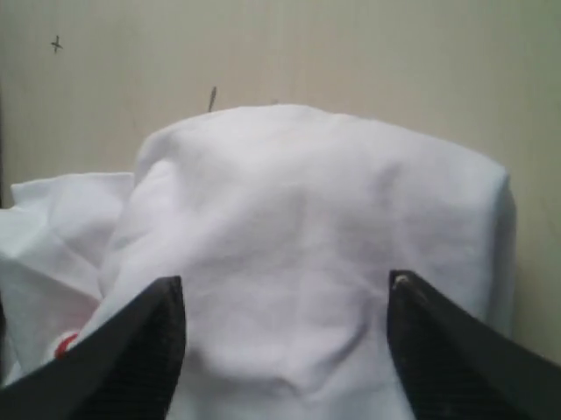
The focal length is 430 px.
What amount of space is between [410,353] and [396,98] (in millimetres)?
107

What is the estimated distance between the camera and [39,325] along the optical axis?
0.599 feet

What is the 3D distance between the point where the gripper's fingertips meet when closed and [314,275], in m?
0.012

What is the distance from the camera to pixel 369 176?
0.400 ft

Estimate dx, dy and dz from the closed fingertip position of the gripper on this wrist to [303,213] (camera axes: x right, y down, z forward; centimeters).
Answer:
(0.5, -2.5, 0.4)

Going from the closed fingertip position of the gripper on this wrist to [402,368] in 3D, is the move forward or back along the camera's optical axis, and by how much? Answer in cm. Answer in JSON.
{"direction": "back", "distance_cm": 2.3}

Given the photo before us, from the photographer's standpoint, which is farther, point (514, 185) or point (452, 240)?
point (514, 185)

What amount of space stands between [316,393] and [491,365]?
0.167ft

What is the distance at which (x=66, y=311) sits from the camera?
0.184 metres

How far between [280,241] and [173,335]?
0.038 metres

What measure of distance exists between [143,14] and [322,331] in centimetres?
17.7

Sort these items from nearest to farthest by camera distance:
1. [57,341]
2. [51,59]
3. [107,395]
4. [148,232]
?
1. [107,395]
2. [148,232]
3. [57,341]
4. [51,59]

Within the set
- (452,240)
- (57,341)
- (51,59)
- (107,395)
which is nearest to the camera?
(107,395)

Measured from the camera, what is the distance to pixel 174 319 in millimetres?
105

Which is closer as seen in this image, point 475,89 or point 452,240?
point 452,240

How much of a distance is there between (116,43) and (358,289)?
0.179 meters

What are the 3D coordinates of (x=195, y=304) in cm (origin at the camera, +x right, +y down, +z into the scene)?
(-2.4, 3.3, 12.5)

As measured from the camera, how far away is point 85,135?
229 mm

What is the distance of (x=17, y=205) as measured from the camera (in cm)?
21.5

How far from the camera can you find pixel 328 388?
0.111 metres

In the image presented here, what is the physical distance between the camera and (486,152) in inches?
6.23

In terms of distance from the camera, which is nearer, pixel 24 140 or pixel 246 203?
pixel 246 203

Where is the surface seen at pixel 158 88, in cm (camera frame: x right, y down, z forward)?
(-5.9, -5.0, 21.1)

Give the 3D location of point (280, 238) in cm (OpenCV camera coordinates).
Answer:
(0.0, 1.4, 12.4)

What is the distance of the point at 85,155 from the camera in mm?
229

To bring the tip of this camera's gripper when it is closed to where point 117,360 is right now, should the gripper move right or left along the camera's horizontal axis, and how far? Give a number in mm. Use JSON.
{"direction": "left", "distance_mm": 29}

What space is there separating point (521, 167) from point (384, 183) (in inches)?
2.58
